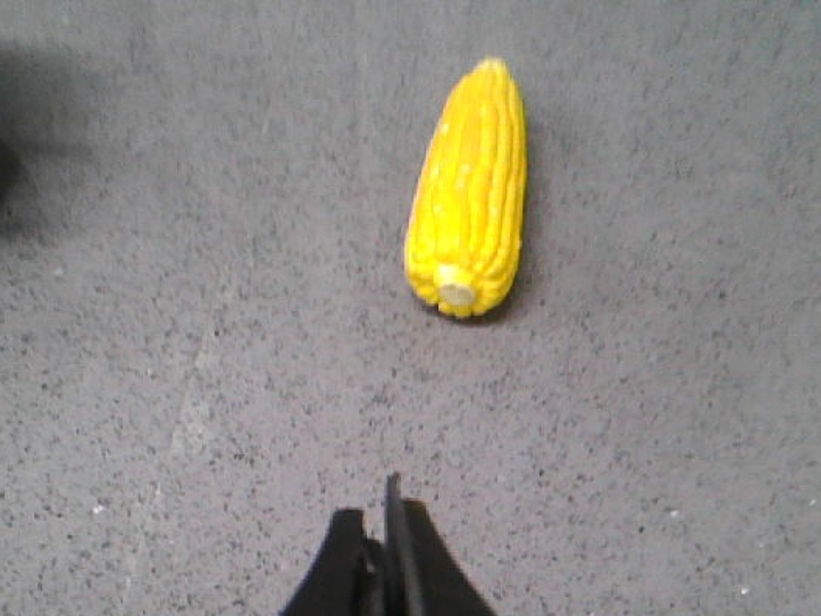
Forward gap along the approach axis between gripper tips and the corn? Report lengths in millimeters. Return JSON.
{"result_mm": 230}
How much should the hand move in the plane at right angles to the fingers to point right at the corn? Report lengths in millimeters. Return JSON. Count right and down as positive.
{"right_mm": 38, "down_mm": -11}
